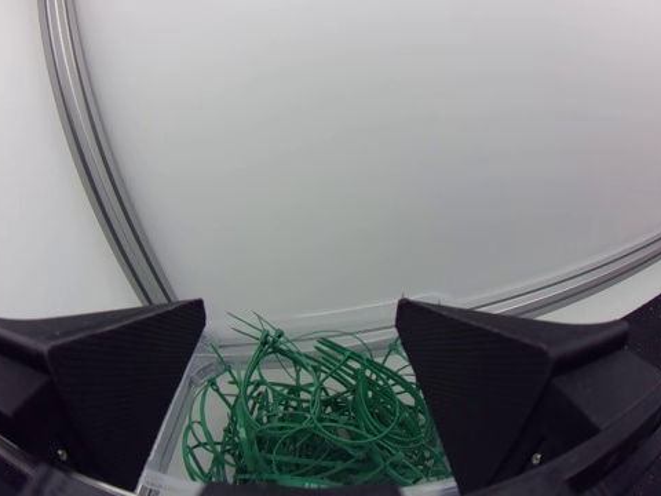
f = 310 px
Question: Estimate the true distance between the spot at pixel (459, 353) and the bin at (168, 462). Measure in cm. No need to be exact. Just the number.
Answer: 45

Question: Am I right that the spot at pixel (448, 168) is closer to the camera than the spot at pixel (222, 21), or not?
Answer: No

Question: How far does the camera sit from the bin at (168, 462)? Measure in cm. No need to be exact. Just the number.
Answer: 32

